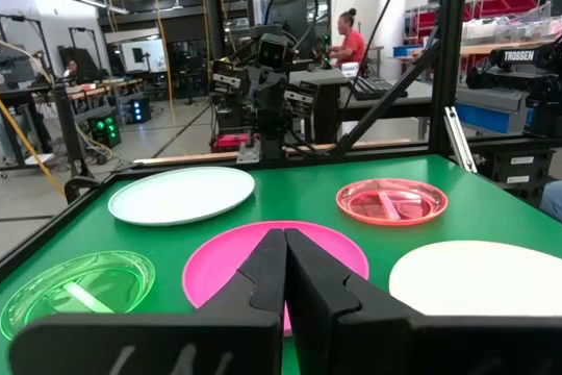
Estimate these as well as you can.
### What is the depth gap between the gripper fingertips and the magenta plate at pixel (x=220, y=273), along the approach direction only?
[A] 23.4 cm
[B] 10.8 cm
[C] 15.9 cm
[A] 23.4 cm

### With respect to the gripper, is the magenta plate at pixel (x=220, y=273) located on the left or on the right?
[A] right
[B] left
[B] left

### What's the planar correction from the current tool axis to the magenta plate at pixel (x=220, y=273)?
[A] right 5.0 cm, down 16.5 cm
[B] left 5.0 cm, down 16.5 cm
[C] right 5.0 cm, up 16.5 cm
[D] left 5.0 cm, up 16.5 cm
[B] left 5.0 cm, down 16.5 cm

